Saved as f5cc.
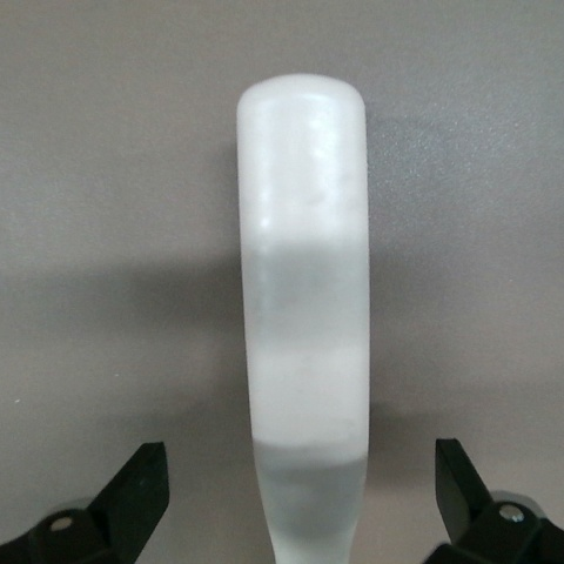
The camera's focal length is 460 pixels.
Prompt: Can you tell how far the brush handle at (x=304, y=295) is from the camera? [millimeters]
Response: 128 mm

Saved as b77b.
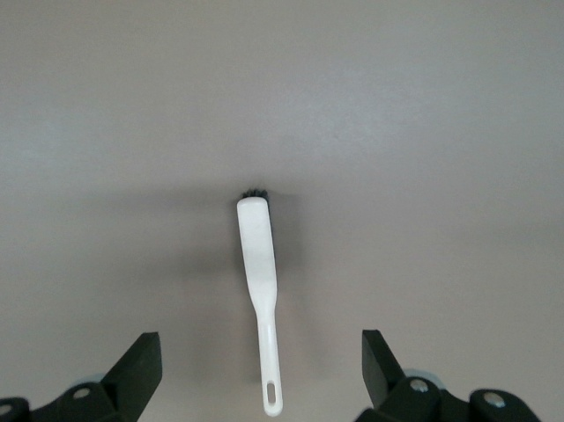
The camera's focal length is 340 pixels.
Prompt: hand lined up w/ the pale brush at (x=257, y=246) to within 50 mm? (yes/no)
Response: Yes

